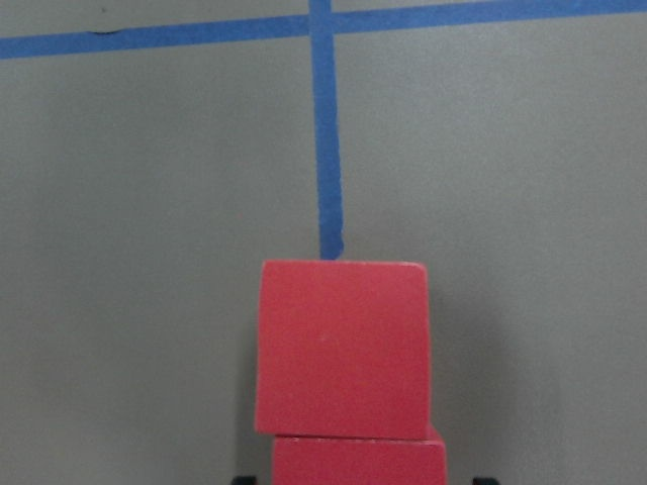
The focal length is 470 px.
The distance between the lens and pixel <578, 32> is 8 inches.
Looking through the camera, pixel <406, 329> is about 5 inches away.
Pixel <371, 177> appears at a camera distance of 8 inches.
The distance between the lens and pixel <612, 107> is 8 inches.
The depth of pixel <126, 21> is 8 inches.
